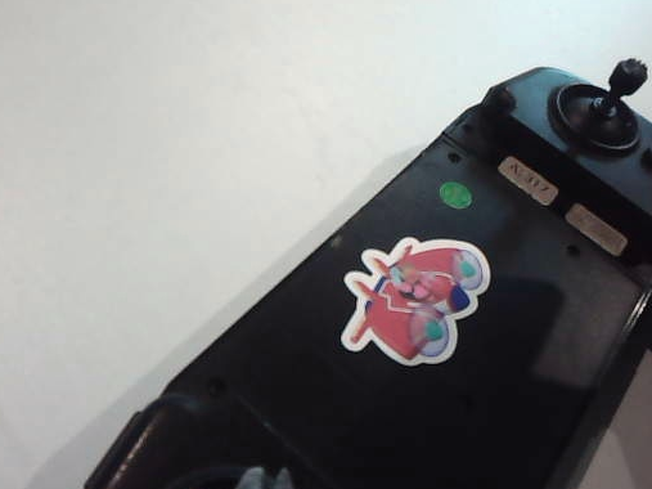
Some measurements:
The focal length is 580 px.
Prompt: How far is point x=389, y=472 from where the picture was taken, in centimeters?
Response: 12.5

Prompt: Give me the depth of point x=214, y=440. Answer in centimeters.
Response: 11.7

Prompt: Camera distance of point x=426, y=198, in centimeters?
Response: 17.4

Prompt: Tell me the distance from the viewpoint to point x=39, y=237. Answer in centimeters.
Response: 15.8

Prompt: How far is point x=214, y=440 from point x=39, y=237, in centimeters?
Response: 8.0

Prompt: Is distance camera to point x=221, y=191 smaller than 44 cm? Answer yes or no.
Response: yes

